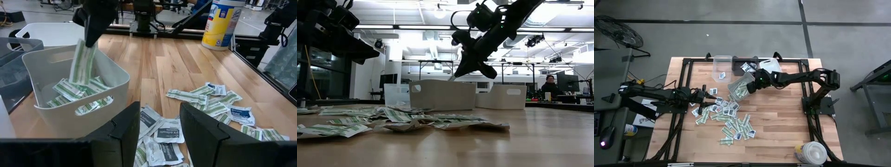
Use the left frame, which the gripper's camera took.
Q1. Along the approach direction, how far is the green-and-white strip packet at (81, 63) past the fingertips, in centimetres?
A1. Roughly 20.0 centimetres ahead of the tips.

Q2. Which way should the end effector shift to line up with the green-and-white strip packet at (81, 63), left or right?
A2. Confirmed: left.

